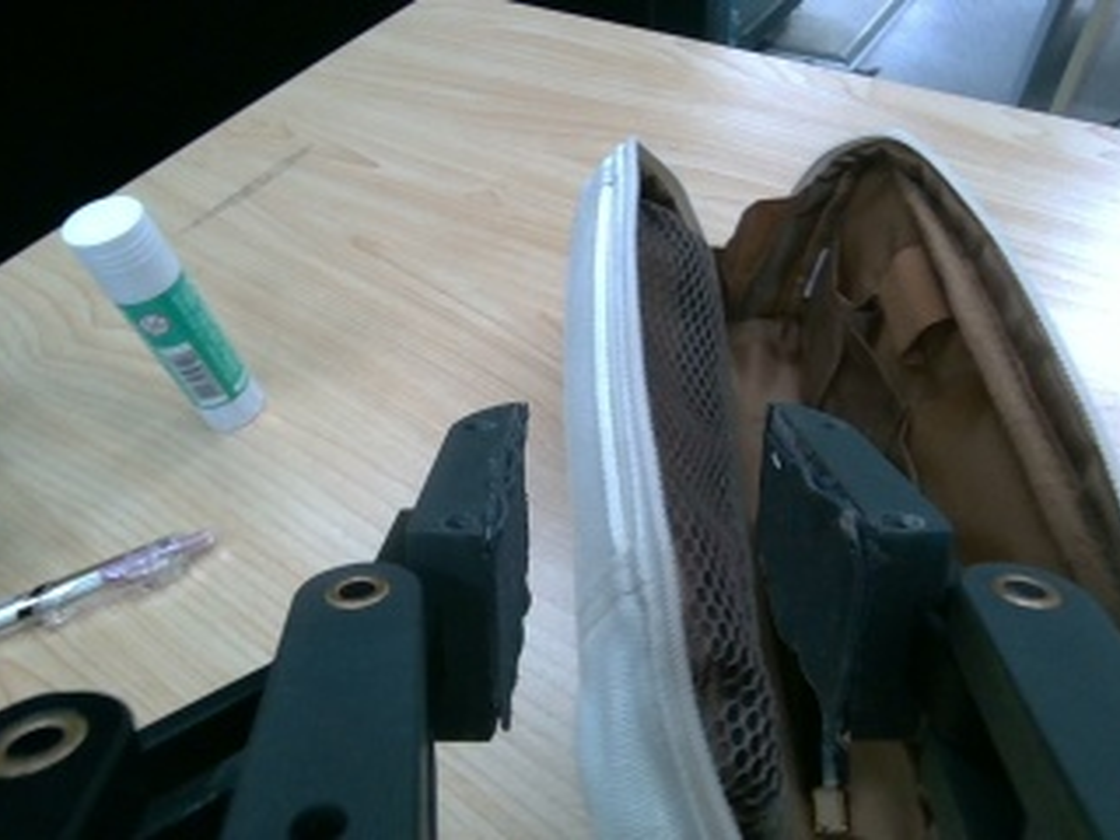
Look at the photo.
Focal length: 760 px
Length of the straight line joining the pencil case @ (859, 313) and the pen @ (148, 568)? approx. 25.1 centimeters
Tell me the actual length of the glue stick. approx. 9.7 centimeters
Ignore everything else; how wide is the glue stick? approx. 2.3 centimeters
From the camera, how far is the glue stick? approx. 23.7 centimeters
